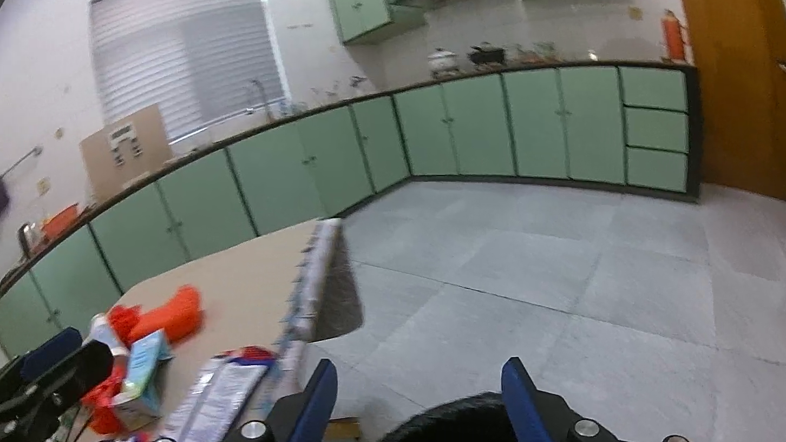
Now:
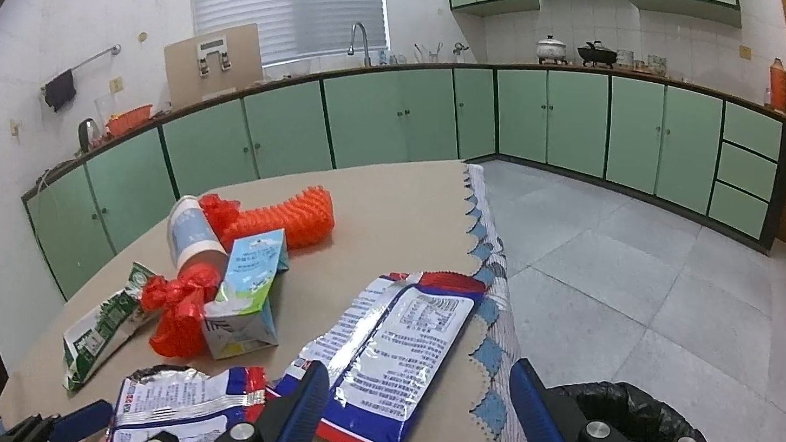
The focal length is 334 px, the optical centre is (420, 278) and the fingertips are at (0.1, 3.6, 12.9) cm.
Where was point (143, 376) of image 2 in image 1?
out of view
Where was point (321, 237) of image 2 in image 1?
[194, 326]
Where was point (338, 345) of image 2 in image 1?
[184, 412]
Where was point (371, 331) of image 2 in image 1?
[201, 400]
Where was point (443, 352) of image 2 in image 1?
[237, 409]
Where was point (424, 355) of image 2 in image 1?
[224, 413]
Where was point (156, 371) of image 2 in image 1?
out of view
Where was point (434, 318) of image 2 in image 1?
[236, 385]
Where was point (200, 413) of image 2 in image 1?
out of view
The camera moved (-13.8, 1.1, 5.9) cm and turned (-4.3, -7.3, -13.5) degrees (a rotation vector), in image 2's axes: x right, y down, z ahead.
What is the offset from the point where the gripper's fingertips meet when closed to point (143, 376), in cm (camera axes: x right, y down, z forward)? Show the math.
Match in image 1: out of view, so can't triangulate
Estimated depth ≈ 14.4 cm
Right of the camera ≈ -17.0 cm
Down from the camera ≈ 6.0 cm
From the fingertips = (right, down, depth) - fingertips = (-17.0, 6.0, 14.4) - (0.1, 3.6, 12.9) = (-17.1, 2.4, 1.5) cm
If I closed now, would that point be between the fingertips? no
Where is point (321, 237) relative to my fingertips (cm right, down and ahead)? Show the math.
Match in image 1: (194, 326)
Lens distortion: too large to triangulate
Estimated depth ≈ 30.6 cm
Right of the camera ≈ -9.4 cm
Down from the camera ≈ -3.9 cm
From the fingertips = (right, down, depth) - fingertips = (-9.4, -3.9, 30.6) - (0.1, 3.6, 12.9) = (-9.5, -7.5, 17.7) cm
If I closed now, would that point be between the fingertips? no
